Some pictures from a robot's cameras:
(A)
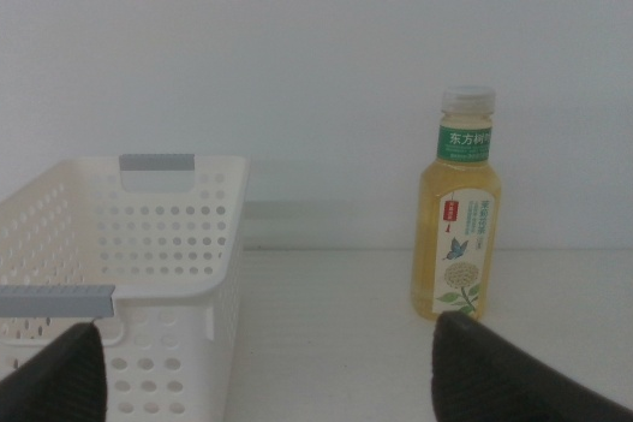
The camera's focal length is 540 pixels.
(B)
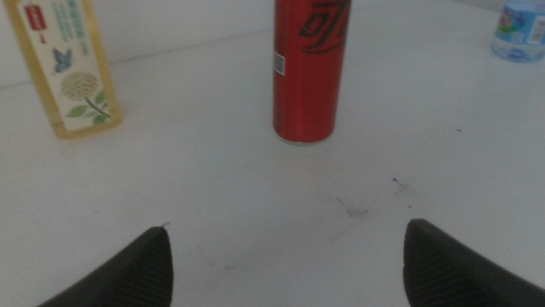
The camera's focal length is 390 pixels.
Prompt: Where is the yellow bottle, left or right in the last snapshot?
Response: left

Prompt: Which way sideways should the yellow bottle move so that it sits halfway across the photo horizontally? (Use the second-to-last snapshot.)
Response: left

